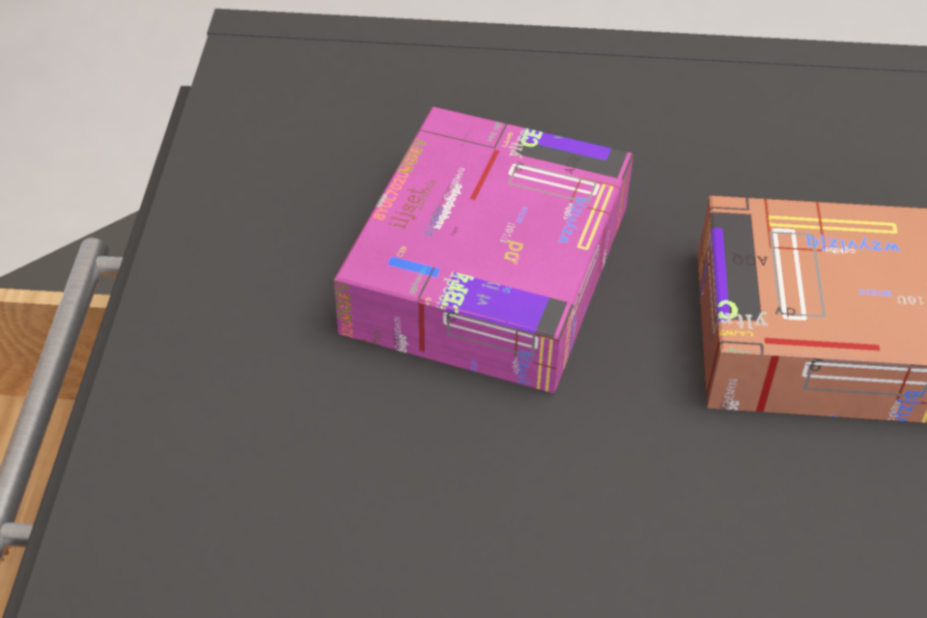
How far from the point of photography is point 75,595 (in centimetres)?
36.4

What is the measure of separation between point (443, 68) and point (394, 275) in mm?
140

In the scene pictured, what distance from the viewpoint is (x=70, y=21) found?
2.290 m

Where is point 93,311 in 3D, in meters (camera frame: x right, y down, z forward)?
(-0.174, 0.001, 0.634)

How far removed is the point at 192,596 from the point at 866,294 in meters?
0.215

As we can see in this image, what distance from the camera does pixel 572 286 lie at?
0.408 m

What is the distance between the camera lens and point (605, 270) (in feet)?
1.473

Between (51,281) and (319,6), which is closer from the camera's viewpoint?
(51,281)

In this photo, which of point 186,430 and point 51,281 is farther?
point 51,281

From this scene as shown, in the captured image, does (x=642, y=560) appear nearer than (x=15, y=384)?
Yes

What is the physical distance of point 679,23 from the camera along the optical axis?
2311mm

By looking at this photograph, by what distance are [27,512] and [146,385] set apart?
26.2cm

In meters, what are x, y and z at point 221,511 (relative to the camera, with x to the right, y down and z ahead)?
(-0.069, 0.057, 0.383)

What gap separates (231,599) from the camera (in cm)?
36.4

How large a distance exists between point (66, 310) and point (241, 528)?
0.171m

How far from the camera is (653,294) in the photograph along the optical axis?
0.442 m

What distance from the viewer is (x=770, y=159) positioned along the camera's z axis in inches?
19.20

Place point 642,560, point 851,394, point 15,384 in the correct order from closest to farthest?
point 642,560
point 851,394
point 15,384

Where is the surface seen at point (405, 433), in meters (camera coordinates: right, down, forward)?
(-0.017, 0.037, 0.403)

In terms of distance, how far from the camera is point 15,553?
0.624 m

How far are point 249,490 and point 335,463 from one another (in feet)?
0.085

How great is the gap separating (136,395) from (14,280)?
0.551 meters

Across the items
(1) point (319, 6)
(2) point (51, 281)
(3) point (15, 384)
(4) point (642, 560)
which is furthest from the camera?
(1) point (319, 6)
